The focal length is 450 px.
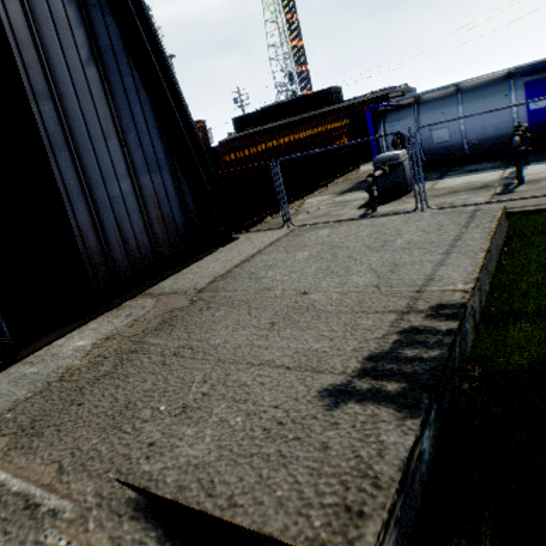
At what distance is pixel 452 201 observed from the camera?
41.0ft

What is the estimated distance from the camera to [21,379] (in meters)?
5.99

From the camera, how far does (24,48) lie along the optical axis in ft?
23.8

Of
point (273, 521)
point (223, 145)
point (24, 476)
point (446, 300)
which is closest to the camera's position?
point (273, 521)

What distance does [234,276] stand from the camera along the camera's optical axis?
28.0 feet

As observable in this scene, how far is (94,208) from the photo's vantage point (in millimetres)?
8406

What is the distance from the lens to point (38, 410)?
5016mm

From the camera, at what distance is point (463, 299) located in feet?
18.1

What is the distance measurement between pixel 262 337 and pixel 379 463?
8.50ft

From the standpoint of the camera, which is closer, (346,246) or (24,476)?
(24,476)

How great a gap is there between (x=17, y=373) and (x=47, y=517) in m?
3.53

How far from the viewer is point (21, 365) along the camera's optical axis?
21.4 ft

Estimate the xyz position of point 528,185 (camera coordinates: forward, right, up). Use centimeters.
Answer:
(1233, 640, 227)

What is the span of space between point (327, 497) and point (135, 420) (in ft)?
7.15

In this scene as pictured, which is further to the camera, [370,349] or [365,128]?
[365,128]

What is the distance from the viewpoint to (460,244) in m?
7.42

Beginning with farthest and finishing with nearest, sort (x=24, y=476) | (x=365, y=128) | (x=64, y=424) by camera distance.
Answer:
1. (x=365, y=128)
2. (x=64, y=424)
3. (x=24, y=476)

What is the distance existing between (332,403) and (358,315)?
180 cm

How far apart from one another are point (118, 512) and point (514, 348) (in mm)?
4299

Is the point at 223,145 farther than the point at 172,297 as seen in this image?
Yes

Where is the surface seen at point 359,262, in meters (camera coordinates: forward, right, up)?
(7.67, 1.38, 0.19)

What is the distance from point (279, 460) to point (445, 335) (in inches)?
89.0

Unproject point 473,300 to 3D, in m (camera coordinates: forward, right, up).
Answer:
(5.82, 2.38, -0.32)
